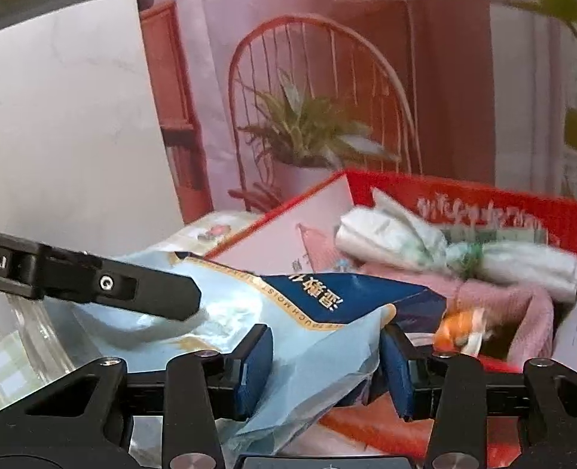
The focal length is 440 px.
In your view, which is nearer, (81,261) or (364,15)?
(81,261)

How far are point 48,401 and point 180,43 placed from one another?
37.20 inches

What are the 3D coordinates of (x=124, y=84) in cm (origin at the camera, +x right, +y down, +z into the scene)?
(-46.4, -41.4, 114.1)

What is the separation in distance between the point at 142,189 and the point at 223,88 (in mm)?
540

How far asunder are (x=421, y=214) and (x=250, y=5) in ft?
1.626

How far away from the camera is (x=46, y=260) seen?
15.4cm

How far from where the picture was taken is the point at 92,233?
124.3 centimetres

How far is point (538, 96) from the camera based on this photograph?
1.537ft

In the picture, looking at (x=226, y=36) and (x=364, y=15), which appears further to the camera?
(x=226, y=36)

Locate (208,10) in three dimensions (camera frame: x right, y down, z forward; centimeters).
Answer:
(-16.3, -43.2, 78.4)

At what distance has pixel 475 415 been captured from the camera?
2.66 inches

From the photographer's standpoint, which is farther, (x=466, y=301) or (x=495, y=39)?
(x=495, y=39)

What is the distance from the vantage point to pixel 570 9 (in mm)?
388

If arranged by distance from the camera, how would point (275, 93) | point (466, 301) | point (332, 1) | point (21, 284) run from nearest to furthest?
1. point (21, 284)
2. point (466, 301)
3. point (332, 1)
4. point (275, 93)

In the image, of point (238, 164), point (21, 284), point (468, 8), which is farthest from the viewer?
point (238, 164)

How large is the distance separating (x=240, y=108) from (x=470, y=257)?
0.578 metres

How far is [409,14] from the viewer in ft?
1.694

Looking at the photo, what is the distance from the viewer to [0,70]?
3.182 feet

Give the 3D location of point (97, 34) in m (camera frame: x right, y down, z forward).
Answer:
(-0.536, -0.543, 1.067)

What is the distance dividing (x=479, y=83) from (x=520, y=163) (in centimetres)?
11.9

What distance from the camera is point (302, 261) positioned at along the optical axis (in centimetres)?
44.5

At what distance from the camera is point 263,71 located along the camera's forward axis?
29.15 inches

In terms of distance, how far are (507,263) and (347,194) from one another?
19.7 centimetres
